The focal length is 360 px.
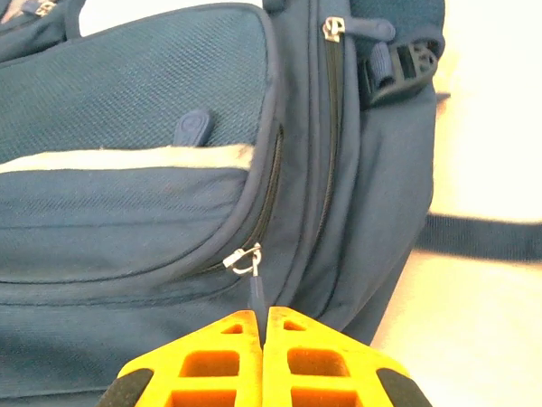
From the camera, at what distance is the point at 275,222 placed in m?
0.128

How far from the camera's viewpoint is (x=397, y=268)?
0.172m

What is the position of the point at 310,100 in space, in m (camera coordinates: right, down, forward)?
(0.016, -0.043, 0.149)

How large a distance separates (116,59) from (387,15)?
142 millimetres

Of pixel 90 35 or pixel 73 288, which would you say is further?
pixel 90 35

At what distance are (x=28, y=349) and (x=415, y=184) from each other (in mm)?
167

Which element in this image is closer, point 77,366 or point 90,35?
point 77,366

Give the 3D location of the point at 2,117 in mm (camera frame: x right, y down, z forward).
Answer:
(-120, -39, 155)

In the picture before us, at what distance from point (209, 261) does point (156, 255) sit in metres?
0.016

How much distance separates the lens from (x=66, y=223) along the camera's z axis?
11.6 centimetres

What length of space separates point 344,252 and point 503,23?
214 millimetres

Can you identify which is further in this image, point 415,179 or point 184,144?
point 415,179

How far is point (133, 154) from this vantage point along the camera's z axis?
0.125m

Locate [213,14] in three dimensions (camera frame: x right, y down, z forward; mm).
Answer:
(-26, -84, 156)

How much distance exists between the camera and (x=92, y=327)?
4.60 inches

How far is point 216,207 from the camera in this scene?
111 millimetres

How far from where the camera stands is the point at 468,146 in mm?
219

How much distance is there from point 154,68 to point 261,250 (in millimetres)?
90

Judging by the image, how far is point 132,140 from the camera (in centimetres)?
12.9

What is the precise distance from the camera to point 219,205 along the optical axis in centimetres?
11.2
